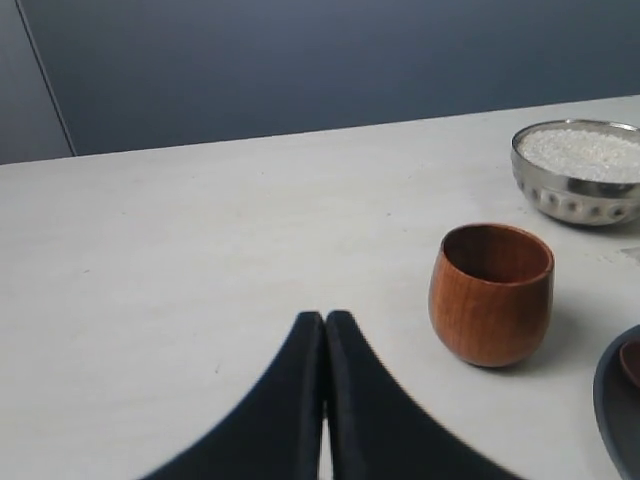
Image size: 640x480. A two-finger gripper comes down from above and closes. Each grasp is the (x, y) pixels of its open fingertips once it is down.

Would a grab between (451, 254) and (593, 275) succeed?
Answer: No

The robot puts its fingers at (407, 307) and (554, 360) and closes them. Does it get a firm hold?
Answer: No

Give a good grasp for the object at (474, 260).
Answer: [[420, 277], [568, 304]]

